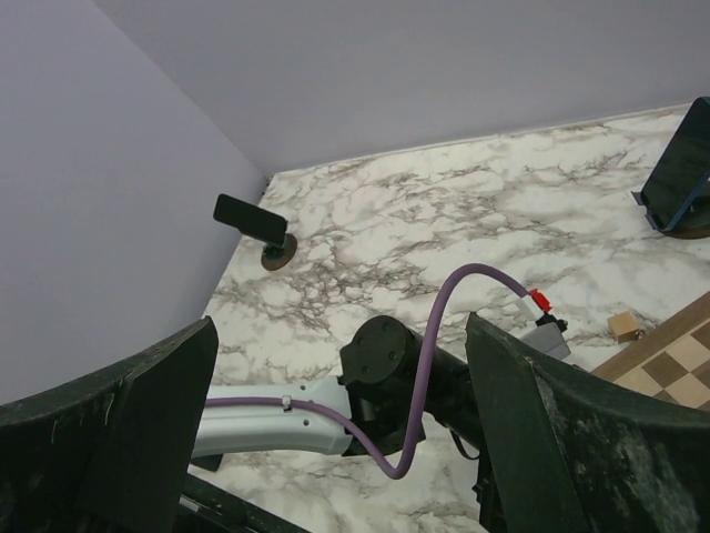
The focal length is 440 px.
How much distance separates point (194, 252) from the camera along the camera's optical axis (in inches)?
39.49

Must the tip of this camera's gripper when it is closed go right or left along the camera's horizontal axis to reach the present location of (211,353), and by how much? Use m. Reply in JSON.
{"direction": "left", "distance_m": 0.042}

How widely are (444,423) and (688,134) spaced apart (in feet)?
1.363

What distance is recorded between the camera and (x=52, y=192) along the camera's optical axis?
0.772 m

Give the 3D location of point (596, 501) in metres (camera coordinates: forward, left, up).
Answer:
(0.069, -0.038, -0.037)

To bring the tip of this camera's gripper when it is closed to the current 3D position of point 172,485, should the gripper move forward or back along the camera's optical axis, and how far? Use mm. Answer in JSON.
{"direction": "back", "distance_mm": 37}

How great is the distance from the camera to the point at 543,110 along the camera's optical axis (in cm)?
74.3

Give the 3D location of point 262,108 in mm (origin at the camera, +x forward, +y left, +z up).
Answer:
(956, 211, 354)

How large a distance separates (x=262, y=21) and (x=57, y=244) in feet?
1.778

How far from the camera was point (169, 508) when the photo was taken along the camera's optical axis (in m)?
0.110

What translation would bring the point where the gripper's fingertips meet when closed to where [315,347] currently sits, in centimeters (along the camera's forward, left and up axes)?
(60.1, 6.7, -11.4)

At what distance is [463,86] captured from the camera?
2.463 ft

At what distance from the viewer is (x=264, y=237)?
86.6cm

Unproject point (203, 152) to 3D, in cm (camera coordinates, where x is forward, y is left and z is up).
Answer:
(102.7, 36.6, 27.5)

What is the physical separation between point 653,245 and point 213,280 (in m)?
0.878

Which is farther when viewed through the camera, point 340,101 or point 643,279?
point 340,101

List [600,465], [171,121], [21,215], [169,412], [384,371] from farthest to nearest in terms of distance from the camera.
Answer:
[171,121], [21,215], [384,371], [169,412], [600,465]

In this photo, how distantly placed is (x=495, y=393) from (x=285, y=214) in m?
0.931

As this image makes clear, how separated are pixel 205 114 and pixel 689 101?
0.949 meters

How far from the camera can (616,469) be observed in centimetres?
6.2

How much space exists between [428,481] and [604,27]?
0.655 m

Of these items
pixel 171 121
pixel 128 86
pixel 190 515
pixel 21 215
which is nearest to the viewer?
pixel 190 515

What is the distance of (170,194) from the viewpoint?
3.139 ft

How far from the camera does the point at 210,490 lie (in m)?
0.702

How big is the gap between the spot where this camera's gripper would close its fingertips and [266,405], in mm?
265

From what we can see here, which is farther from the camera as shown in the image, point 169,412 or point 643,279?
point 643,279

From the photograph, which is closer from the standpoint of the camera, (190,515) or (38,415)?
(38,415)
